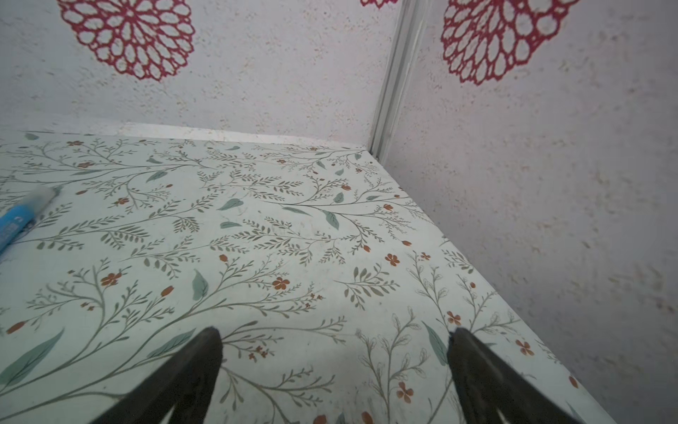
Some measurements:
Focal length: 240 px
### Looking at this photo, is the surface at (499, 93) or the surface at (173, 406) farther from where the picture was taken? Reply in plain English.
The surface at (499, 93) is further away.

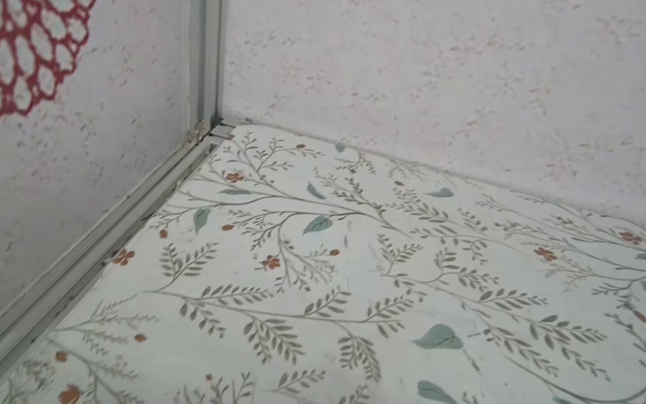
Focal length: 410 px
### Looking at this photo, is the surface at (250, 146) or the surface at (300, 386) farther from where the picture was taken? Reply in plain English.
The surface at (250, 146) is further away.

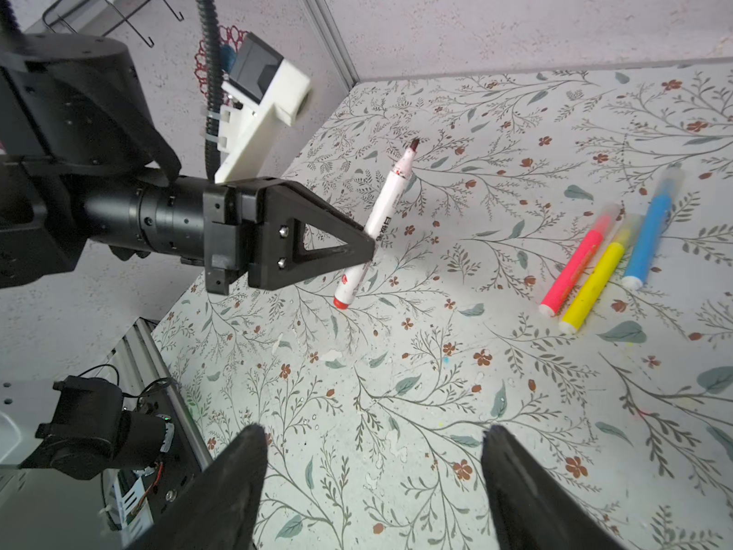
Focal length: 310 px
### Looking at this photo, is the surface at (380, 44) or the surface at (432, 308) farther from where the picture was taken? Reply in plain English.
The surface at (380, 44) is further away.

